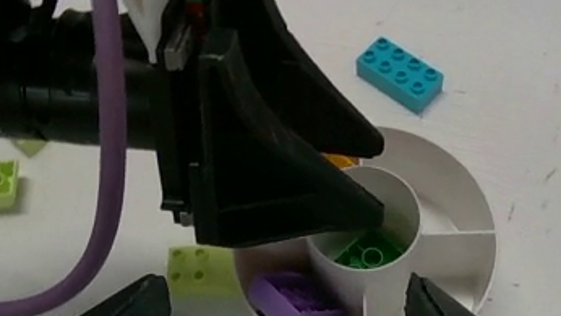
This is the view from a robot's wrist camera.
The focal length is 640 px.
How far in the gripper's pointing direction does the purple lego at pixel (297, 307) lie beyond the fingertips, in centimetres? It's 9.3 centimetres.
